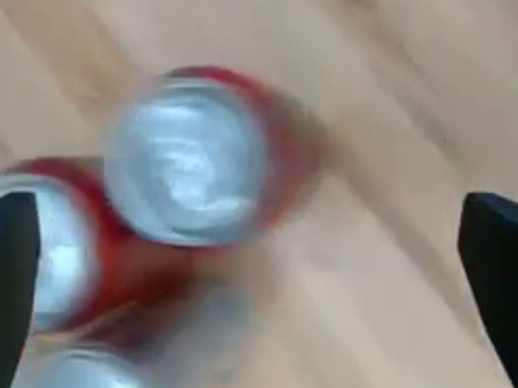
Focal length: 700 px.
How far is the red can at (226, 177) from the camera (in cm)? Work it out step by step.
Physical size ≈ 6.0 cm
Endpoints: (147, 92), (271, 226)
Size in the image = √((271 − 147)² + (226 − 92)²) = 183 px
Depth = focal length × physical size / size in the image = 700 × 6.0 / 183 = 23.0 cm
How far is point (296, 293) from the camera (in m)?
0.33
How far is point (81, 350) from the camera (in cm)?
22.3
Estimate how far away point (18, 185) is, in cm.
24.3
